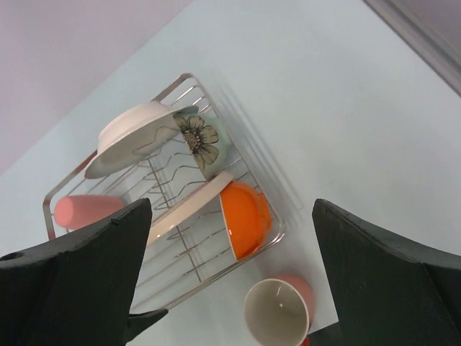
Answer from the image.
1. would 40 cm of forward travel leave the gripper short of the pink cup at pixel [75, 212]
no
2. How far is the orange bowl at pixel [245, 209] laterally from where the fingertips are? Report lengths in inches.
0.7 to the right
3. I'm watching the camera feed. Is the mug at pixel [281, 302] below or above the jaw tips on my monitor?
below
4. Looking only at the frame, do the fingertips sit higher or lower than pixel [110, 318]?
higher
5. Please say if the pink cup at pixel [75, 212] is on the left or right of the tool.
left
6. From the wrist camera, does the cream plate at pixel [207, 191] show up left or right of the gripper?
left
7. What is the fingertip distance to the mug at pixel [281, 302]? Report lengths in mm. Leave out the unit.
332
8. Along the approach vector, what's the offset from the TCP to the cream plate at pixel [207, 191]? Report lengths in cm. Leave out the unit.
12.2
